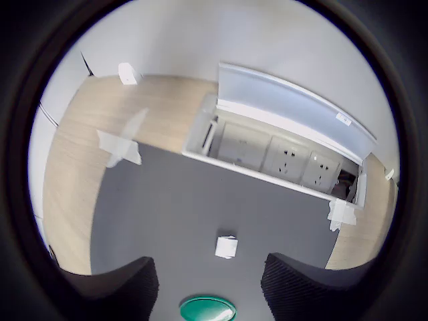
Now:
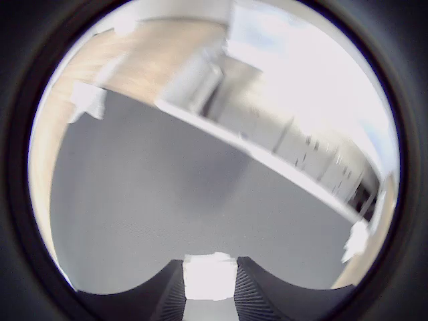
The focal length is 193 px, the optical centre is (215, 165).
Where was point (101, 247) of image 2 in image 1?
[157, 249]
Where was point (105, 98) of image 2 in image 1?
[138, 148]
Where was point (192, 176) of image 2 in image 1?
[213, 190]
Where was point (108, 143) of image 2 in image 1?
[154, 180]
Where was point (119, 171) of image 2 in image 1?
[167, 195]
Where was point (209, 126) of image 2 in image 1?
[217, 161]
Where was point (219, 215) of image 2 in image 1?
[231, 209]
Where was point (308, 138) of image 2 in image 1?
[285, 148]
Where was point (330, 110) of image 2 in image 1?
[295, 128]
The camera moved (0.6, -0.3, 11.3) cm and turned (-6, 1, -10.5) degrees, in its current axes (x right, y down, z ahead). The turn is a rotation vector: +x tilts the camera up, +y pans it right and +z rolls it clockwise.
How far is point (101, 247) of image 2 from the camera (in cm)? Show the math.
Match in image 1: (157, 249)
Lens distortion: too large to triangulate
Depth by eye ≈ 12.3 cm
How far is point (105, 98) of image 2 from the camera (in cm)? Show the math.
Match in image 1: (138, 148)
Lens distortion: too large to triangulate
Depth by eye ≈ 14.4 cm
